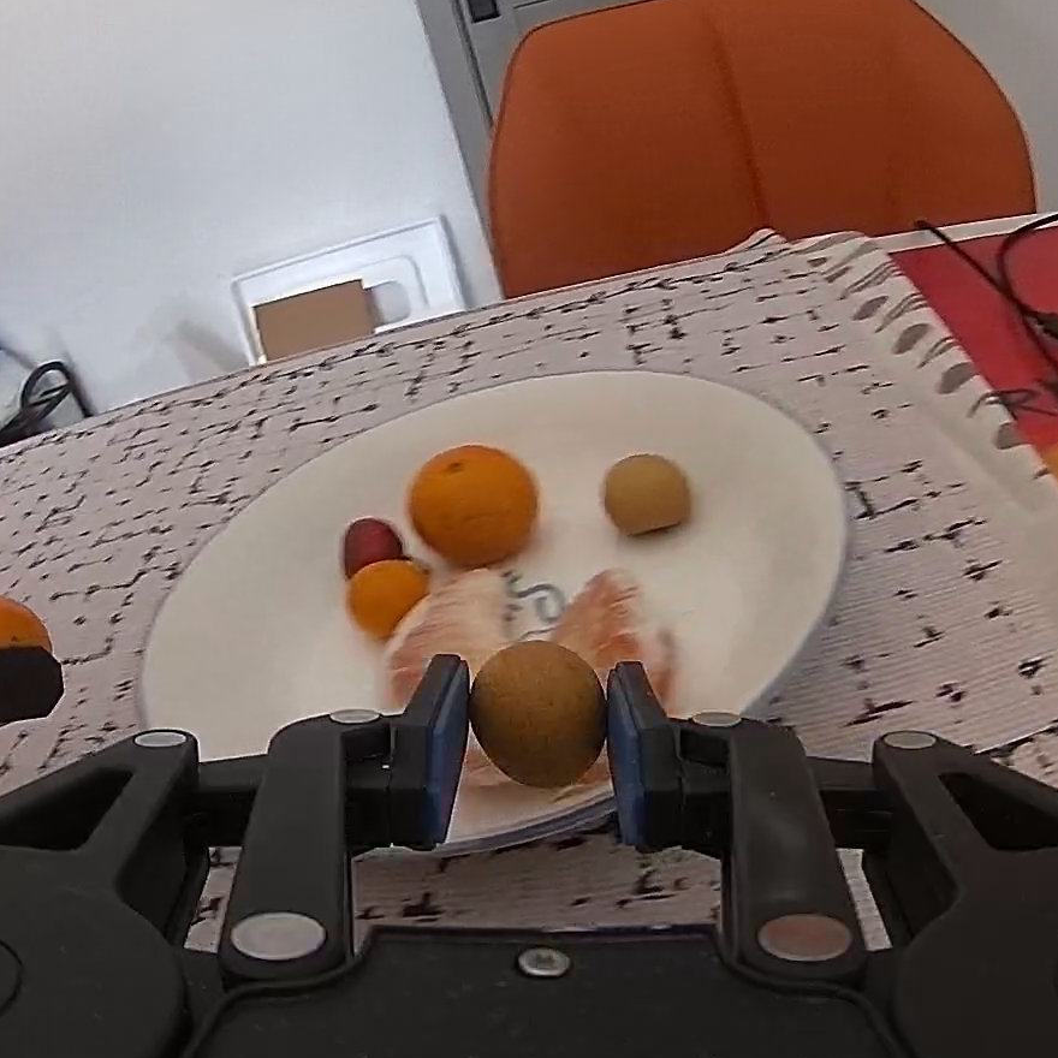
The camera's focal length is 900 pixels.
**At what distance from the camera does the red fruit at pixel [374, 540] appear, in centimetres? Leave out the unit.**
28.8

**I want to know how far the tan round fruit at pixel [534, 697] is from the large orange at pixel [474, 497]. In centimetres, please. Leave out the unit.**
15.7

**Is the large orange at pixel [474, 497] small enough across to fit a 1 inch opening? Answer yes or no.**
No

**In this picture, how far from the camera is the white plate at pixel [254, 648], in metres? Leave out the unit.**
0.267

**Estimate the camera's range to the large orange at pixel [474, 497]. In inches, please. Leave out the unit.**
11.1

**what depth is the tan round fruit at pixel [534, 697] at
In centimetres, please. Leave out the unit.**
12.7

